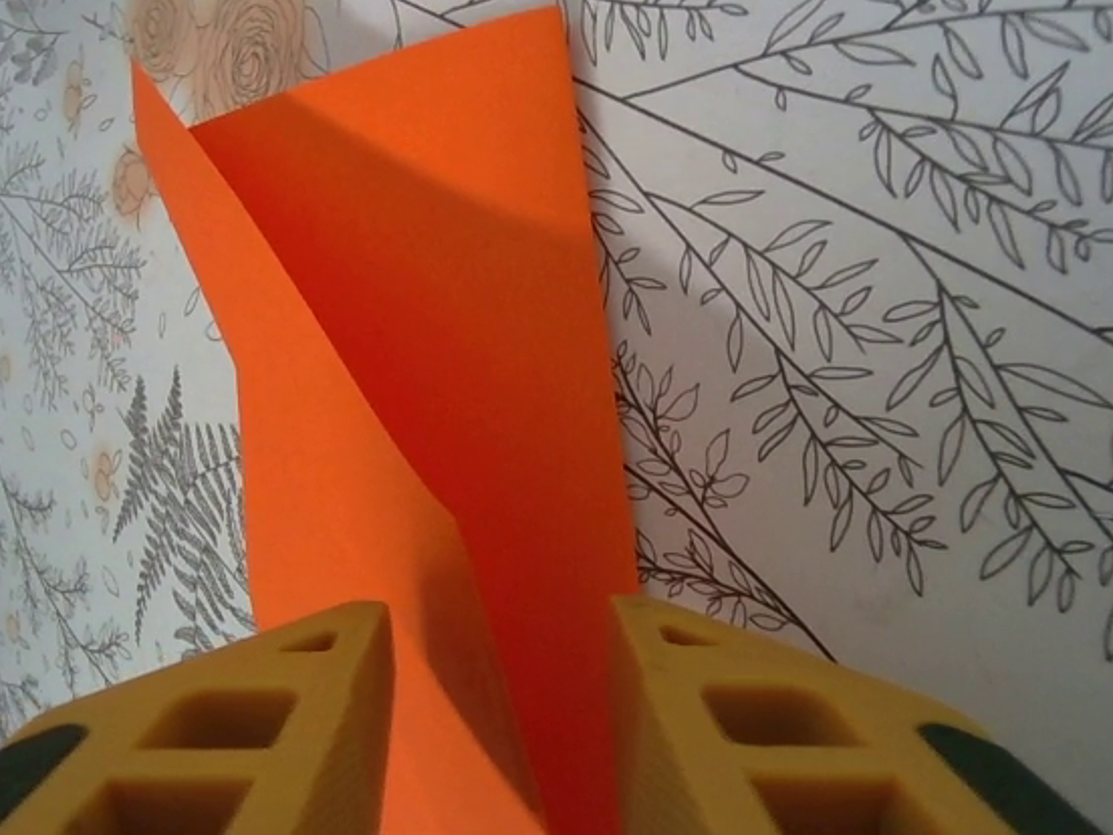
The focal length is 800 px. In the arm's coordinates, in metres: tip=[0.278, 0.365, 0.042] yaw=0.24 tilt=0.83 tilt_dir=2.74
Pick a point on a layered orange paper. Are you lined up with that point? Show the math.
Layered orange paper: pixel (382, 220)
Going straight down, the gripper lands at: (602, 595)
Gap right in the image ~ -0.038 m
Gap up in the image ~ 0.056 m
Image right, in the arm's axes = (cos(yaw), sin(yaw)) = (cos(0.24), sin(0.24)) = (0.971, 0.238)
Image up, in the arm's axes = (-sin(yaw), cos(yaw)) = (-0.238, 0.971)
Move = gap right * image right + gap up * image up = -0.038 * (0.971, 0.238) + 0.056 * (-0.238, 0.971) = (-0.050, 0.045) m
New position = tip + move = (0.278, 0.365) + (-0.050, 0.045) = (0.228, 0.410) m
Length of the move = sqrt((-0.050)**2 + 0.045**2) = 0.067 m
Lined up (within 0.02 m)? 0.067 >= 0.02, so no
